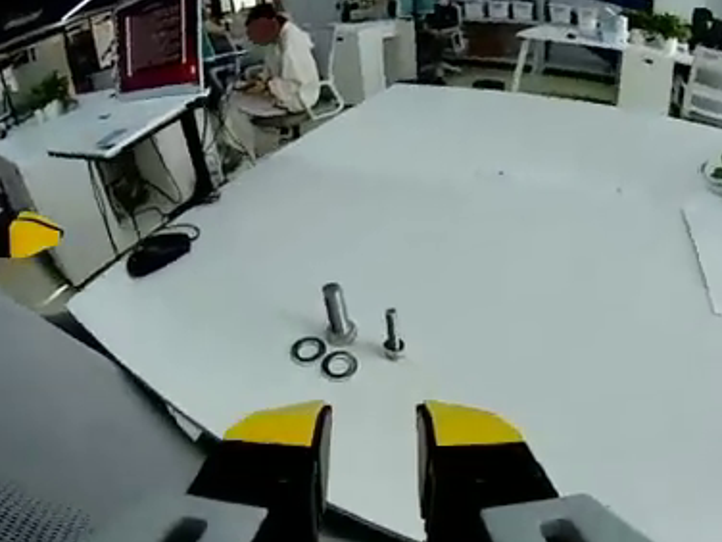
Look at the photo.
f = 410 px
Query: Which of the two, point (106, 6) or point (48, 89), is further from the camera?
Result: point (106, 6)
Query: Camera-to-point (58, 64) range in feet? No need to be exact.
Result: 12
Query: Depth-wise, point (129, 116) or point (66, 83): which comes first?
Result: point (129, 116)
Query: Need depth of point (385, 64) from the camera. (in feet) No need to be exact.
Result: 12
